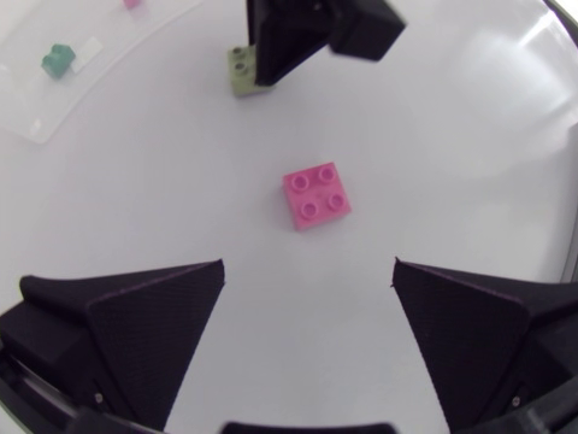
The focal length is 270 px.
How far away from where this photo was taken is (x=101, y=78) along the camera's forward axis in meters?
0.184

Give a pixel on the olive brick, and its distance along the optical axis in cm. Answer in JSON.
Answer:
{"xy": [245, 70], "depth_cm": 16.4}

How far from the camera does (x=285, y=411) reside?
147 millimetres

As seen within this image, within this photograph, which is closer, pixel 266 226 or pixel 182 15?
pixel 266 226

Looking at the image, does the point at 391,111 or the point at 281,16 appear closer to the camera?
the point at 281,16

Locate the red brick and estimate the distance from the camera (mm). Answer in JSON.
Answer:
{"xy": [318, 197], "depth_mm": 153}

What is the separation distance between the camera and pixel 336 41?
78mm

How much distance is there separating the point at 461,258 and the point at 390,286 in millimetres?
60

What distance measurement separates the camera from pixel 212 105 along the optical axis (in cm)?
18.0

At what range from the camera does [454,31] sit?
0.680 ft

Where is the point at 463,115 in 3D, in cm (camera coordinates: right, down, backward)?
(14.8, -8.5, -18.7)

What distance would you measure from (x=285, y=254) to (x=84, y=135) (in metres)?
0.191

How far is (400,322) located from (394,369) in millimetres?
34

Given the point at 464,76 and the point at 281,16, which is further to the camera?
the point at 464,76

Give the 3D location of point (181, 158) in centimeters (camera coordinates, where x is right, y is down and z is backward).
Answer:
(-7.4, -3.9, -17.3)

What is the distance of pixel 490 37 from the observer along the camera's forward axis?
21.2 cm

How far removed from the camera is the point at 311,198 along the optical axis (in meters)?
0.152

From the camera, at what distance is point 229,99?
181 millimetres

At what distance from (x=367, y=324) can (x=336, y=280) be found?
36 mm
